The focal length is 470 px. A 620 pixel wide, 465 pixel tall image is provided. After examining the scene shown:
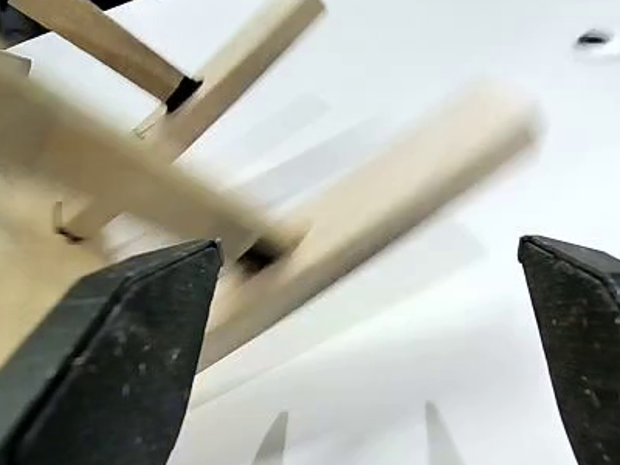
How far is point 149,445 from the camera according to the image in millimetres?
76

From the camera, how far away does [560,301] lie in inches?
3.17

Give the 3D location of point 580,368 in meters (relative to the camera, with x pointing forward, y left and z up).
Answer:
(0.073, -0.044, -0.022)

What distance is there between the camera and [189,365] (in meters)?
0.091

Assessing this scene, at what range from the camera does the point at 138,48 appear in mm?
270

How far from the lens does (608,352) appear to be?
0.211 ft

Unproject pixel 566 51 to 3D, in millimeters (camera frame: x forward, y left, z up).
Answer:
(360, -207, 146)

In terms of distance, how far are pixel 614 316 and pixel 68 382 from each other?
0.071 meters

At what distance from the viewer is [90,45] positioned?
0.259 m

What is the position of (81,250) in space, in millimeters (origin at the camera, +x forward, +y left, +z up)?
(246, 112, -9)

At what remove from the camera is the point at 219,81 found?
0.915 feet

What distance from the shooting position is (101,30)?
256 mm

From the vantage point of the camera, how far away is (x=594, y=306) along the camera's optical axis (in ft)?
0.224
